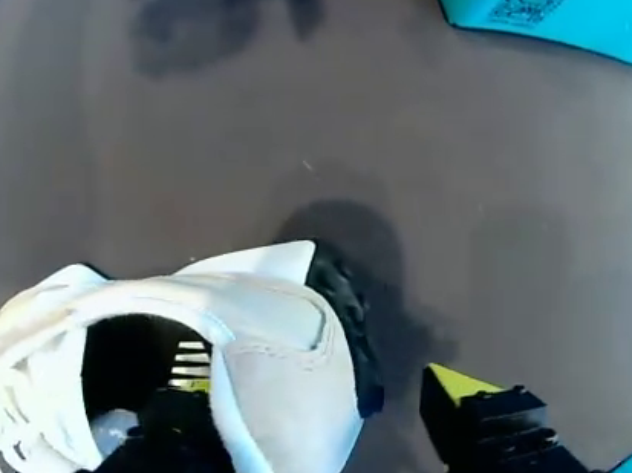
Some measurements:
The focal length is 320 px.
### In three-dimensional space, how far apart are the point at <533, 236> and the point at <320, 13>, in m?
0.189

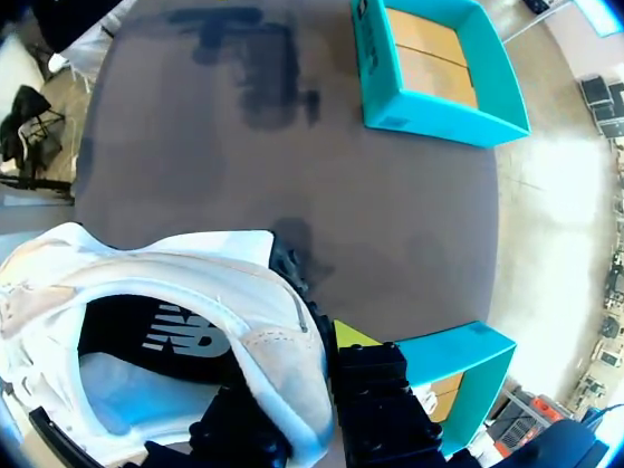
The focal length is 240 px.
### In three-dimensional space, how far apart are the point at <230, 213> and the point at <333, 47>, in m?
0.376

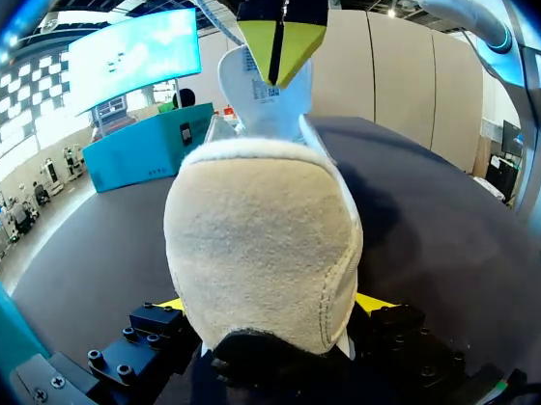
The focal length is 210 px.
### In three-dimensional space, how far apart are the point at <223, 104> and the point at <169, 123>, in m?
2.235

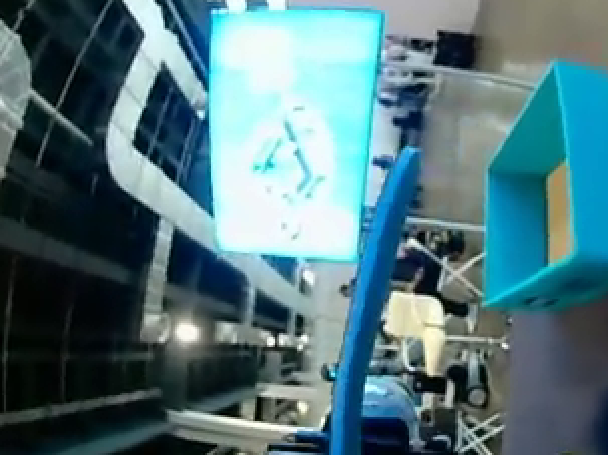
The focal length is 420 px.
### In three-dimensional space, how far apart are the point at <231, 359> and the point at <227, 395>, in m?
0.646

